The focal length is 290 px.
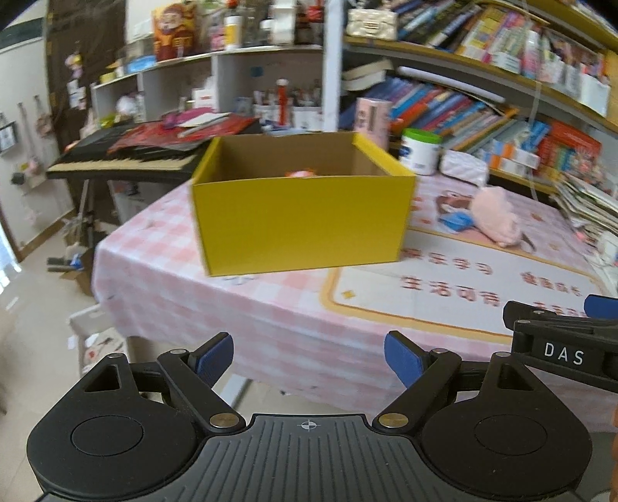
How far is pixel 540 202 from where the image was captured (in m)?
0.61

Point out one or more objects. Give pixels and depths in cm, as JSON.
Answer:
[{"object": "yellow cardboard box", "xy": [301, 220], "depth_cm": 29.9}, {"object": "keyboard", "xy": [124, 158], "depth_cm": 70.2}]

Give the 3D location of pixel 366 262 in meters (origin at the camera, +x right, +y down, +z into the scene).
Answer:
(0.069, -0.006, 0.353)

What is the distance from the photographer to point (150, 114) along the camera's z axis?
95.9cm

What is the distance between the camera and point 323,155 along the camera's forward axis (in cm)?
46.6

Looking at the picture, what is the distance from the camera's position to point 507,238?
1.272 feet

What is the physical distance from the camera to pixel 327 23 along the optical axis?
1.782 feet

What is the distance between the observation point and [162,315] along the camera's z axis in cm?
40.2

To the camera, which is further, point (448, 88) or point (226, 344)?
point (448, 88)

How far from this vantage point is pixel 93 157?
0.77 meters

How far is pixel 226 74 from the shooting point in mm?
814

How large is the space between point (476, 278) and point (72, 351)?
1.53 meters

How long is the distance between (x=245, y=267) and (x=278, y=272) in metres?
0.04

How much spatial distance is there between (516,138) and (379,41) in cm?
47.6

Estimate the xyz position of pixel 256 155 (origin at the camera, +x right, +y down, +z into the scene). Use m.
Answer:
(-0.089, -0.183, 0.446)

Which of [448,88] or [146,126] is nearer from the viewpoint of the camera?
[448,88]

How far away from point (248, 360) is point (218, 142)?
0.33 metres

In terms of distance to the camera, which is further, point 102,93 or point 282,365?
point 102,93
